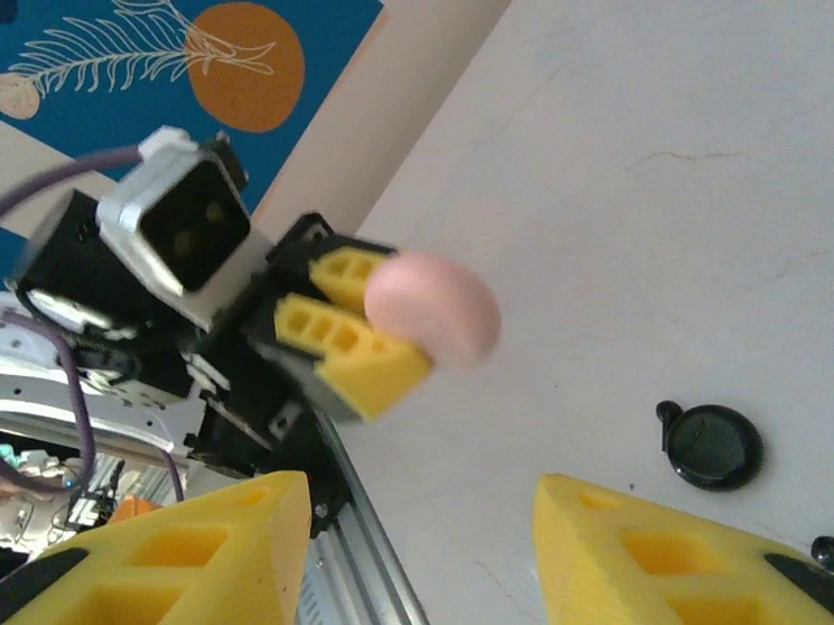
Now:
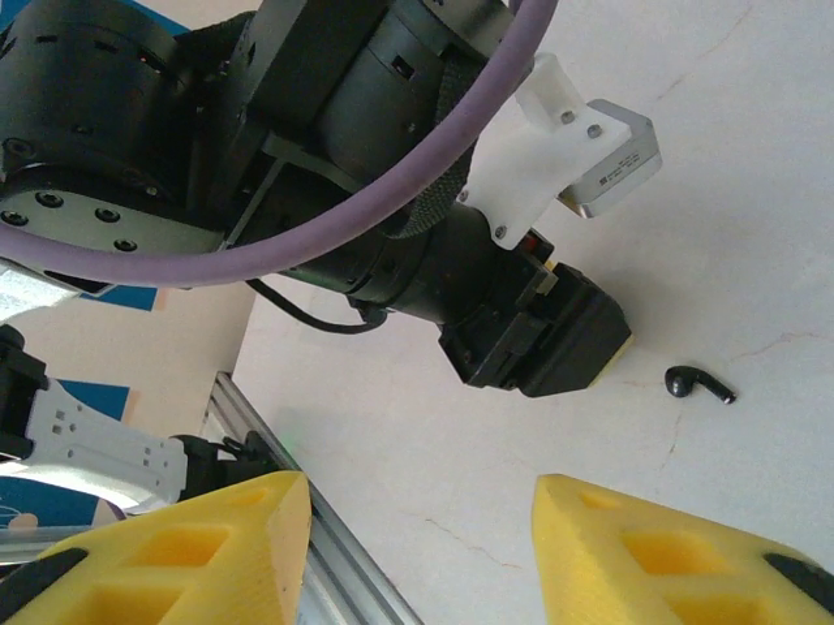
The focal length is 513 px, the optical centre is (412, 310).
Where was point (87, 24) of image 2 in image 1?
moved
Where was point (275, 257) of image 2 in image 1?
moved
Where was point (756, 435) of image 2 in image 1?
out of view
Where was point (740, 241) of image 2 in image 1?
out of view
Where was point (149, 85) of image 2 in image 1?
moved
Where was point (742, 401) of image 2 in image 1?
out of view
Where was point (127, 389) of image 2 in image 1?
hidden
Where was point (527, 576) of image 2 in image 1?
out of view
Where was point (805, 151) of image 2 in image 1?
out of view
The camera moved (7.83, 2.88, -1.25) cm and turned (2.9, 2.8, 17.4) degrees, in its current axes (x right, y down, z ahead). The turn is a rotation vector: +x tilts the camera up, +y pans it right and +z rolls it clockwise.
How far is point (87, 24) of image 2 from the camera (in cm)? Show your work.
Match in image 1: it moved, so can't triangulate
Depth by eye ≈ 13.2 cm
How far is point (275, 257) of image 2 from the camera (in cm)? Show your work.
Match in image 1: it moved, so can't triangulate
Depth by eye ≈ 10.8 cm
